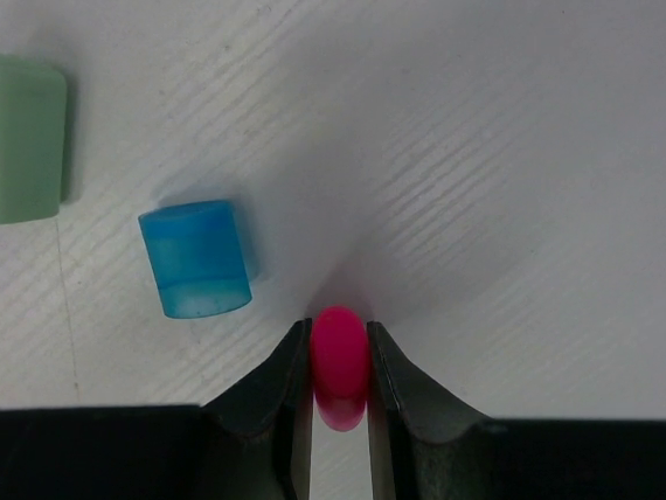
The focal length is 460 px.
Range to the point at [70, 144]? Report lengths in mm. Answer in a sentence.
The point at [70, 144] lies at roughly 130 millimeters from the camera.
Measure the point at [70, 144] to the point at [368, 127], straight line. Report lengths in mm. Answer in a sentence.
Taking depth into account, the point at [70, 144] and the point at [368, 127] are 84 millimeters apart.
need distance the point at [127, 282] to the point at [353, 445]
Report lengths in mm. Answer in a sentence.
The 3D distance between the point at [127, 282] and the point at [353, 445] comes to 100 millimeters.
Compare the depth of the point at [353, 445] and the point at [127, 282]; which is closer to the camera? Answer in a sentence.
Comparing the point at [353, 445] with the point at [127, 282], the nearer to the camera is the point at [127, 282].
Kindly provide the distance between the point at [582, 289] and the point at [162, 289]. Report lengths in mm. Answer in a sentence.
The real-world distance between the point at [582, 289] and the point at [162, 289] is approximately 134 millimeters.
From where the camera stands, is the point at [582, 289] or the point at [258, 96] closer? Answer in a sentence.
Comparing the point at [582, 289] with the point at [258, 96], the nearer to the camera is the point at [258, 96].
